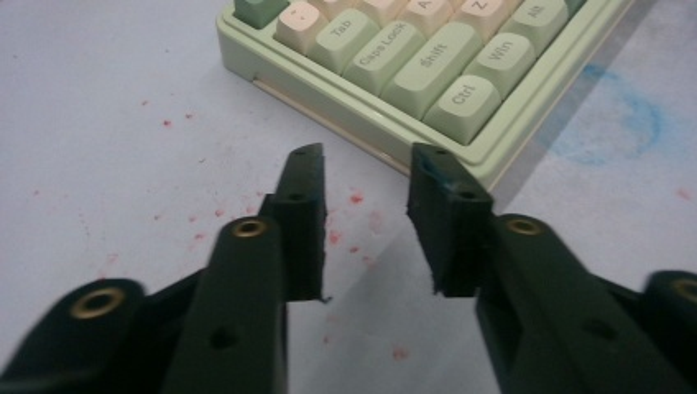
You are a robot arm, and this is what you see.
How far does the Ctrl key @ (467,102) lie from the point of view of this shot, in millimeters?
Approximately 117 mm
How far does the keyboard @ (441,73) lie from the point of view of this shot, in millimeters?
Approximately 124 mm
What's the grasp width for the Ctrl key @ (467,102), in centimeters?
Approximately 2.3 cm
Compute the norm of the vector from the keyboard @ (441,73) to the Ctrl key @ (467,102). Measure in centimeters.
Approximately 1.6 cm
